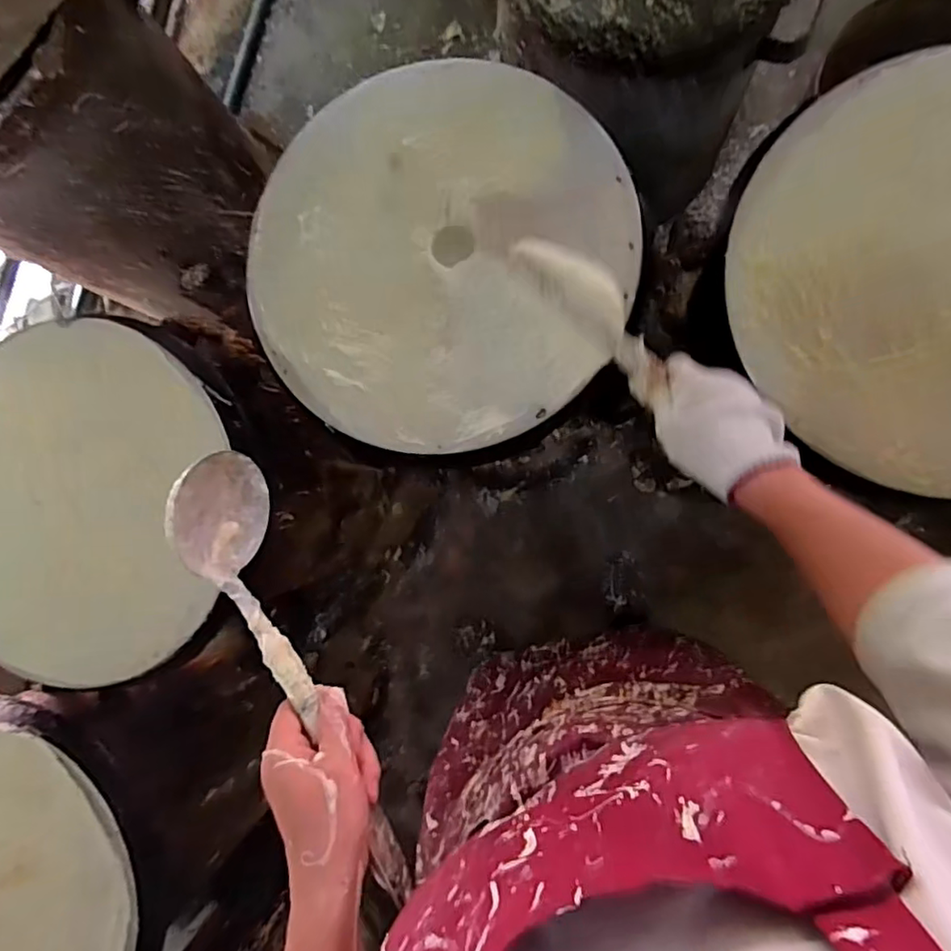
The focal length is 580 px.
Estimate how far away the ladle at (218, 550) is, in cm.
41.6
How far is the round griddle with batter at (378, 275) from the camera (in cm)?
57.7
